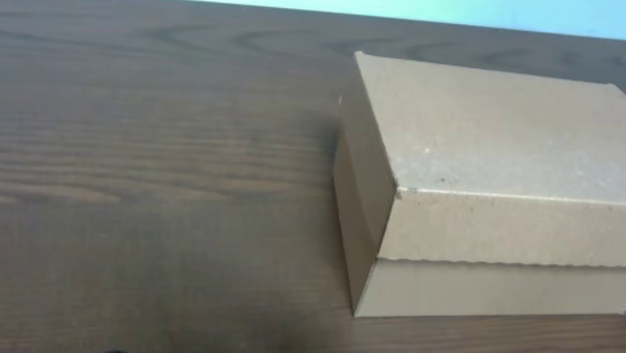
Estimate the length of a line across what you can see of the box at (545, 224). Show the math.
Actual size ≈ 15.4 cm
Edges: (544, 79), (547, 314)
Apparent size = sqrt((547 - 544)^2 + (314 - 79)^2) = 235 px
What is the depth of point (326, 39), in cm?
51.9
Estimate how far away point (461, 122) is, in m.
0.232
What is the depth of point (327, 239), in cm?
30.1
